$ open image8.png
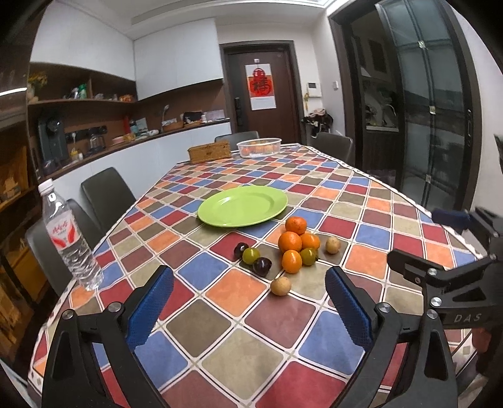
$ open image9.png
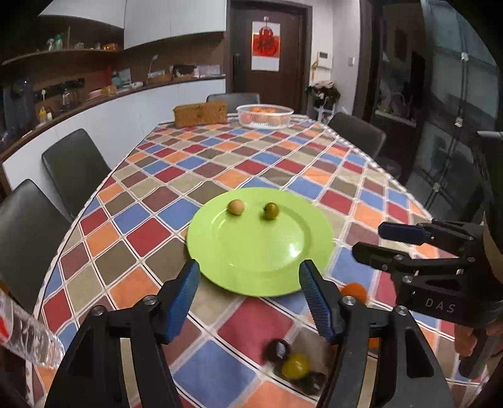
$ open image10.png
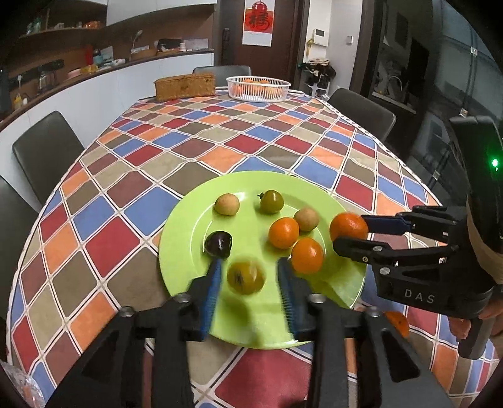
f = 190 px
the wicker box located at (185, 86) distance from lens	62.8 cm.
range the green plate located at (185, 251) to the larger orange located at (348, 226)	15.8 cm.
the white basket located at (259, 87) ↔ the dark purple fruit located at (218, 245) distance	63.9 cm.
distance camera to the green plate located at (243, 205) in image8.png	49.3 cm.
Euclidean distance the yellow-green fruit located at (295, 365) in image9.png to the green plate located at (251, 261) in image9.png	15.2 cm.
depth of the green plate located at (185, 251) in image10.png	18.2 cm.
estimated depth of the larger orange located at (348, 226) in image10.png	16.2 cm.
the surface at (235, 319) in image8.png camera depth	21.5 cm.
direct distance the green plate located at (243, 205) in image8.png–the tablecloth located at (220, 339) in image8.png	34.7 cm.
